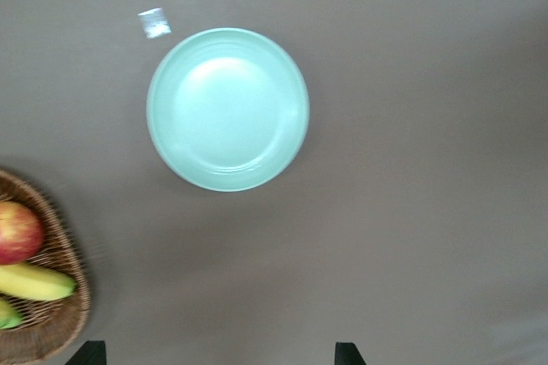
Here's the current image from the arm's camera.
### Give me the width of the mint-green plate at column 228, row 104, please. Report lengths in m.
0.200 m or so.

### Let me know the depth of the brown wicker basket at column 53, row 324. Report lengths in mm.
About 529 mm from the camera.

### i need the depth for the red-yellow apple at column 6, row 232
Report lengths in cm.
Roughly 43.2 cm from the viewpoint.

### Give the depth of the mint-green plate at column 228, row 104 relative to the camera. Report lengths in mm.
I'd say 495 mm.

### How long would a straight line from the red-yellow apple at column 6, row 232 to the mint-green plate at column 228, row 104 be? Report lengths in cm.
They're about 30.0 cm apart.

